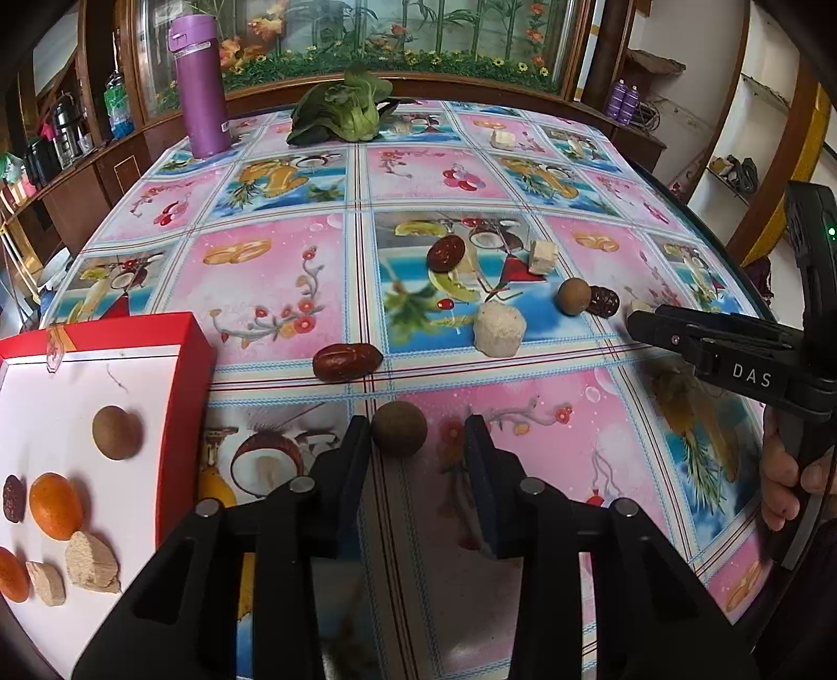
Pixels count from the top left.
Does the width of the dark red date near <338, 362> exceed 0.03 m? -> No
the move from the dark red date near <338, 362> to the round brown fruit near <399, 423> in camera left/right, up/down, forward/back? Give it in metres. -> right by 0.028, down by 0.022, back by 0.019
